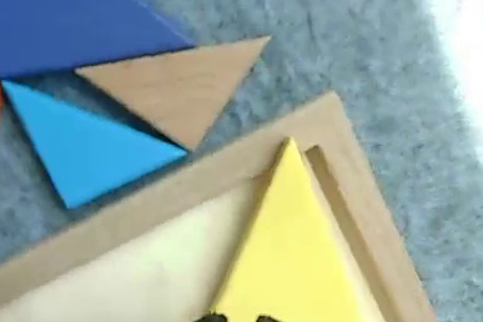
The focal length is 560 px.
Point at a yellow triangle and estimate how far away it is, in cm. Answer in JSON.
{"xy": [288, 265], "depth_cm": 15.5}
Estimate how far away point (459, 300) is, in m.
0.170
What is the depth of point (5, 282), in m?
0.151
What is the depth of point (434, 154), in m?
0.159
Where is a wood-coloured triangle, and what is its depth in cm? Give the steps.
Pixel: (180, 86)
Opposite edges: (172, 52), (189, 148)
Span in pixels = sqrt((189 - 172)^2 + (148 - 52)^2) = 97 px
Real span: about 2.4 cm
Distance = focal length * real span / span in pixels = 560 * 2.4 / 97 = 13.9 cm
